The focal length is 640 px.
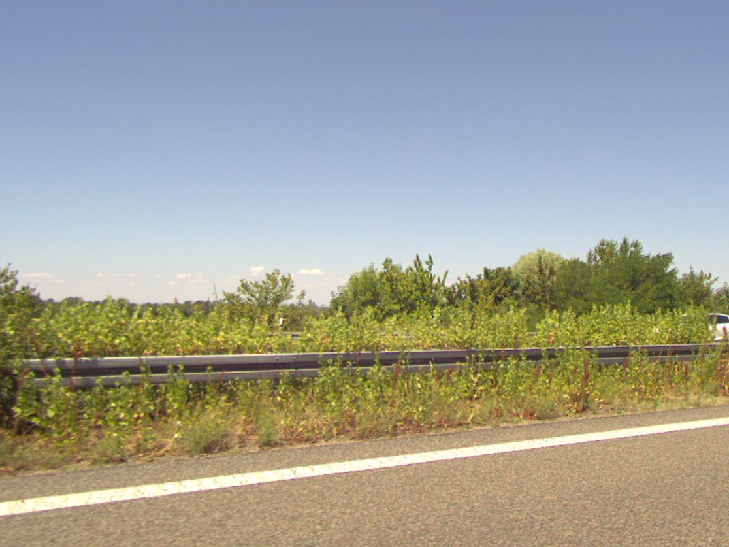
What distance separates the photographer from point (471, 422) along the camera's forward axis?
25.2ft

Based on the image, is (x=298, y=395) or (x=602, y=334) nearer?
(x=298, y=395)

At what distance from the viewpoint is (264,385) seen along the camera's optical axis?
846cm

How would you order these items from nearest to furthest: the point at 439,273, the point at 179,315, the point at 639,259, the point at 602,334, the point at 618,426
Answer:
the point at 618,426 < the point at 179,315 < the point at 602,334 < the point at 439,273 < the point at 639,259

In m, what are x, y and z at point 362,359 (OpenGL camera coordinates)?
(-0.01, -1.11, -8.59)

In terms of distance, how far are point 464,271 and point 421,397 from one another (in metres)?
32.9

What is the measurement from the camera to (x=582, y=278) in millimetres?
41689

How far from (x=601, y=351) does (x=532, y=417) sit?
3.45 m

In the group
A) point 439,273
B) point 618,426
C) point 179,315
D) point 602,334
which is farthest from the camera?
point 439,273

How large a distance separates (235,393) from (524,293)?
37949 mm

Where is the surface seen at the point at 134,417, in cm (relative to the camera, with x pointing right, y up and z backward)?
(-246, -148, -697)

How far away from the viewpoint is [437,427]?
7.41 metres

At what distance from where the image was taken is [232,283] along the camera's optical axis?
119 feet

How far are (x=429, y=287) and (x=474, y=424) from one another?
30.8 meters

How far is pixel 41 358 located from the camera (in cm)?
675

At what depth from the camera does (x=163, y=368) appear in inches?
289

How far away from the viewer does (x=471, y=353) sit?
30.6 ft

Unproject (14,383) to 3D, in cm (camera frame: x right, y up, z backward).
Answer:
(-352, -107, -664)

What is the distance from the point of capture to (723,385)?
36.0 feet

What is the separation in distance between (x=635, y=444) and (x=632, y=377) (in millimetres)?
3472

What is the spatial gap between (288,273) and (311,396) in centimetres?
2944

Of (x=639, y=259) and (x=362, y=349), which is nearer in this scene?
(x=362, y=349)

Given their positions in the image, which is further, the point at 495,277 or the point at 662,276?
the point at 662,276
